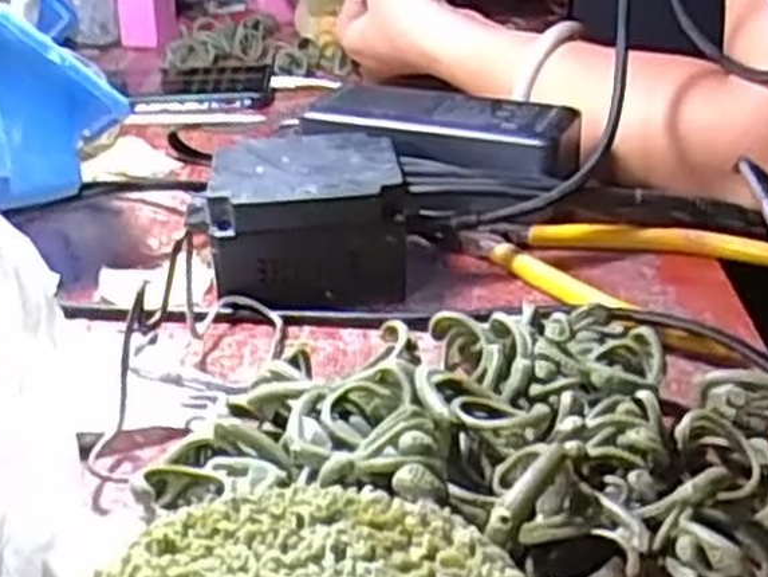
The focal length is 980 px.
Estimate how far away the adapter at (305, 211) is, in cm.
41.6
